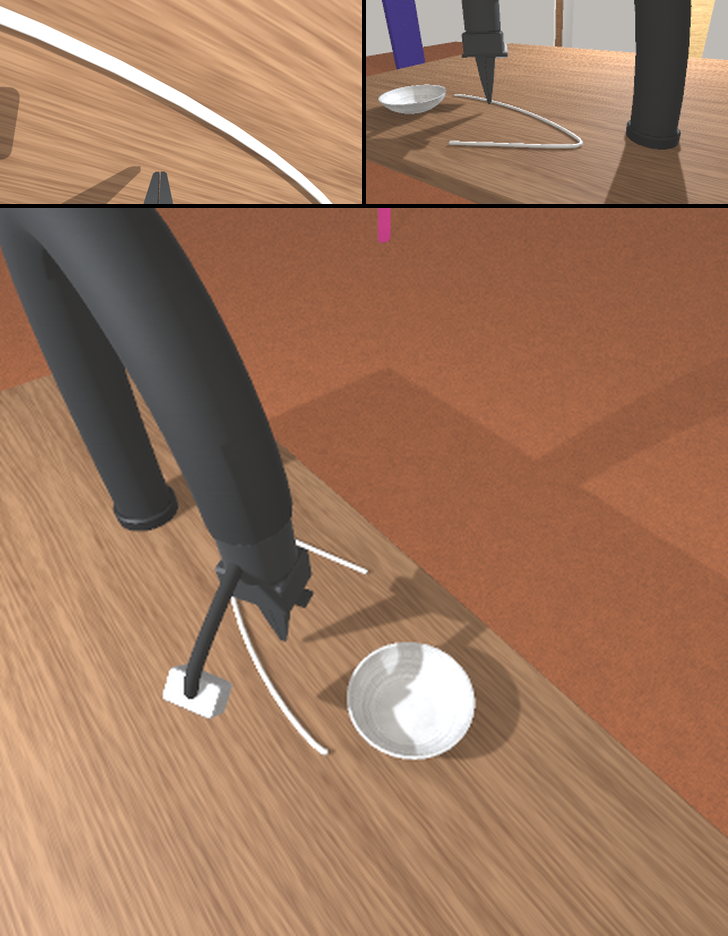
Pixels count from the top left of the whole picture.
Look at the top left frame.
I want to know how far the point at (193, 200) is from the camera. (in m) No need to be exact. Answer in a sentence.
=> That's 0.19 m.
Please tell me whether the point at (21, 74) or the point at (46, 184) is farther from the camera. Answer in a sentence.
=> The point at (46, 184) is further.
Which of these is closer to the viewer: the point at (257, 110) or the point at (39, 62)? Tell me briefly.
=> Should be the point at (39, 62).
